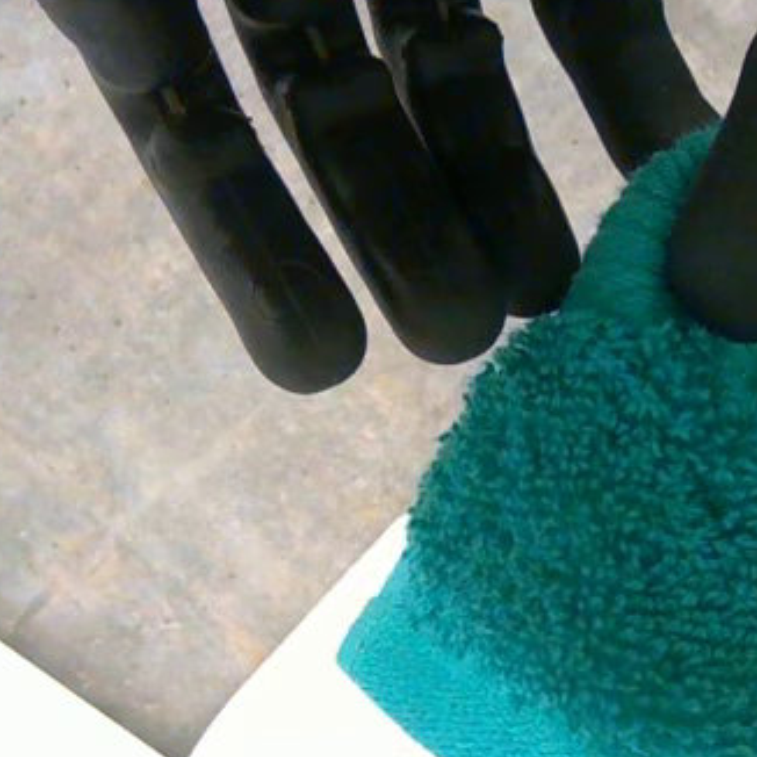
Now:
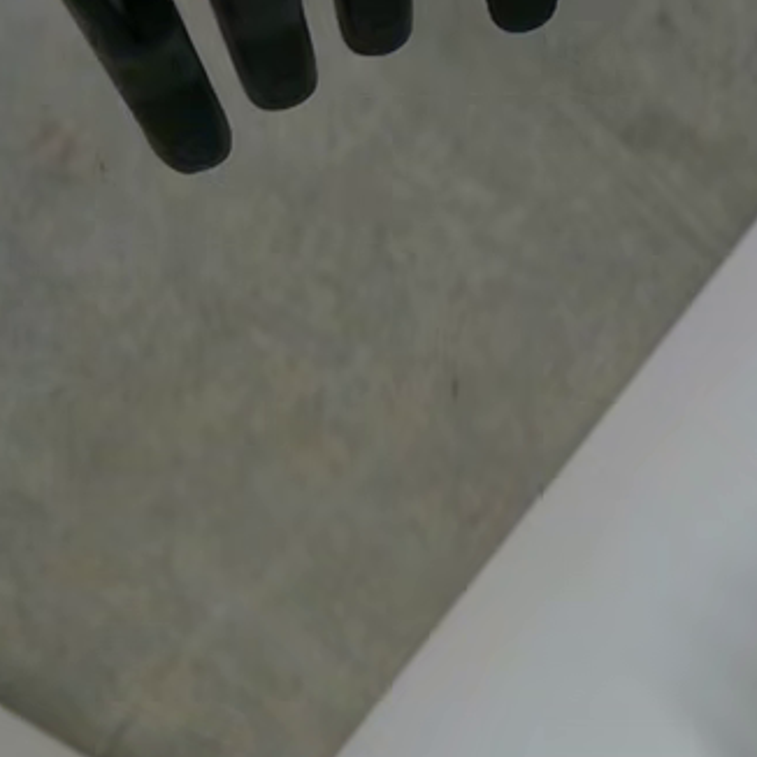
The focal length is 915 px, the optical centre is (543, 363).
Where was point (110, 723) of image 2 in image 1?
[22, 601]
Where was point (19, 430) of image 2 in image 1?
out of view
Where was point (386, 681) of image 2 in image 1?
[329, 581]
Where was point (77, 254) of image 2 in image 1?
[17, 77]
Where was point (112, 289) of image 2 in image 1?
[54, 120]
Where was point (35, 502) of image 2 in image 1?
out of view
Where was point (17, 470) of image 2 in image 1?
out of view
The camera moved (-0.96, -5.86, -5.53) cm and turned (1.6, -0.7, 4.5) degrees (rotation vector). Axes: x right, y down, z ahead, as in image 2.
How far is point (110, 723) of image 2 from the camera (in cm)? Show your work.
In image 1: (22, 601)
Lens distortion: small
Without the rotation = (22, 601) rotated by (-1.6, 0.7, -4.5) degrees = (54, 667)
Disparity in x = 54 - 110 = -56 px
Pixels from centre = 54 - 543 = -489 px
Depth = (focal length · move right - pixels from centre · move ahead) / disparity = (915 · (-0.96) - (-489) · (-5.53)) / (-56) = (-878.4 - 2704.17) / (-56) = -3582.57 / (-56) = 64.0 cm
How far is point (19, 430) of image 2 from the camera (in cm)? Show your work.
In image 1: out of view, so can't triangulate
Depth ≈ 60.8 cm
